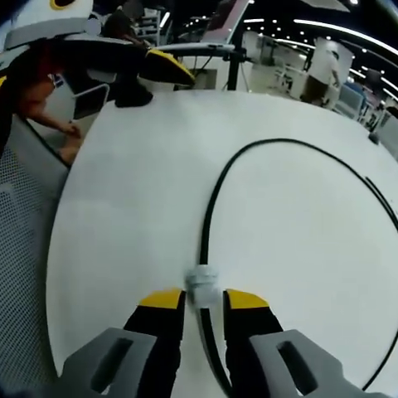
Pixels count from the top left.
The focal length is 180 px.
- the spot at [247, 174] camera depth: 22 centimeters
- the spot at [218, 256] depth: 15 centimeters
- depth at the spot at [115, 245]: 15 centimeters
